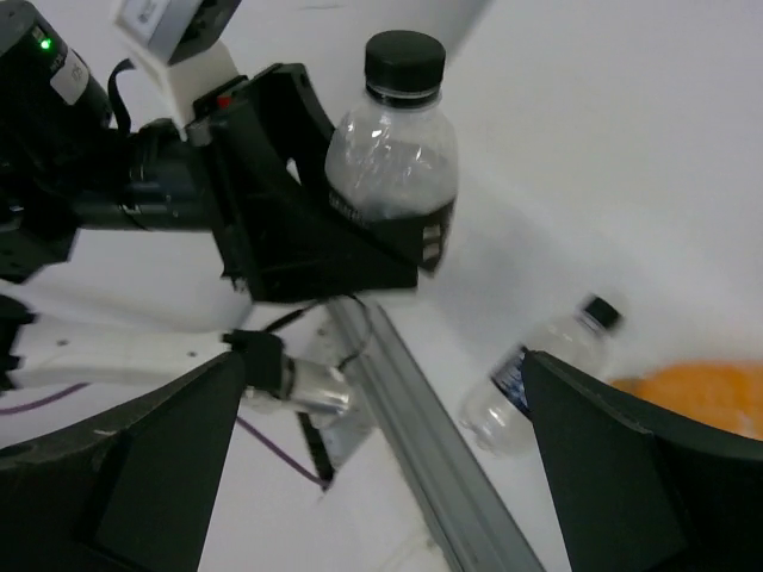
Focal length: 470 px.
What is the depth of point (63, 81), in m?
0.206
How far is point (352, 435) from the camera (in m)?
0.579
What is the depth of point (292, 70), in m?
0.247
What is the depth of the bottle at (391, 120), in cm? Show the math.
Actual span ~ 8.2 cm
Edges: (391, 31), (391, 217)
Span in pixels = 217 - 31 = 186 px
Depth = focal length * actual span / span in pixels = 470 * 8.2 / 186 = 20.7 cm
